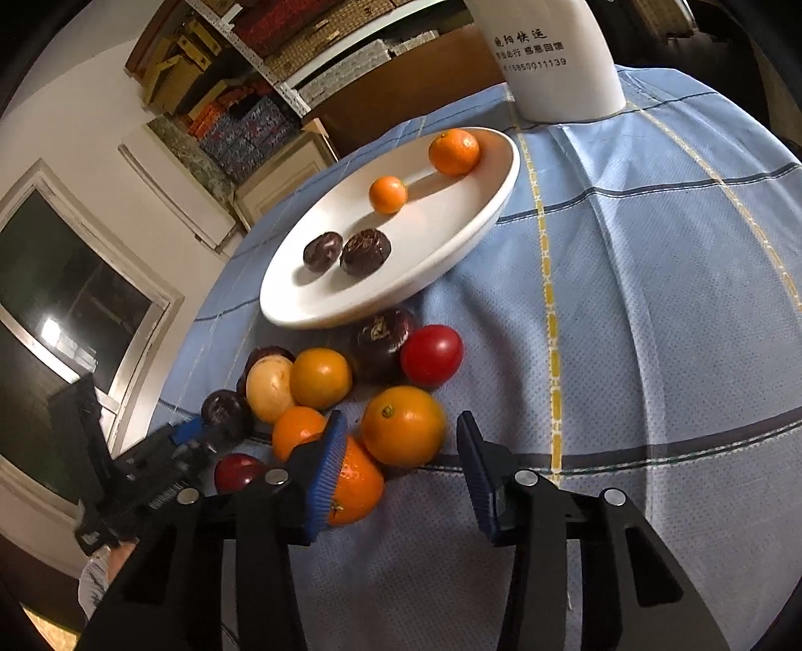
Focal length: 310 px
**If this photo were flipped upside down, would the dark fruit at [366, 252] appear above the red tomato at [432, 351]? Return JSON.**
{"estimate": "no"}

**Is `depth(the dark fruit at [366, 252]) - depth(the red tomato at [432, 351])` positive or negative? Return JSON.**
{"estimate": "positive"}

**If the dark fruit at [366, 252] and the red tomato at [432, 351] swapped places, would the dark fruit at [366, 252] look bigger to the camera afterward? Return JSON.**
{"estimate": "yes"}

